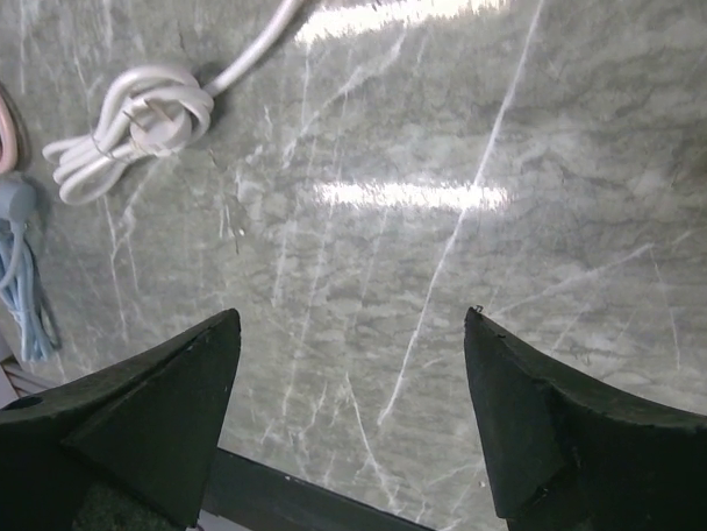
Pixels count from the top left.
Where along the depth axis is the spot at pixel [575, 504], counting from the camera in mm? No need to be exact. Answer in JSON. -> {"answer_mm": 69}
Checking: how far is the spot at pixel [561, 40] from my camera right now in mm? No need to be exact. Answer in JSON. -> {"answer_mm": 183}
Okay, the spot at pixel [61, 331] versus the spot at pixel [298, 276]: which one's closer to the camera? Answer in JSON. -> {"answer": "spot at pixel [298, 276]"}
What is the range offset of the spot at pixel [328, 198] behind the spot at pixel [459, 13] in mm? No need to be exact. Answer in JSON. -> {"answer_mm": 78}
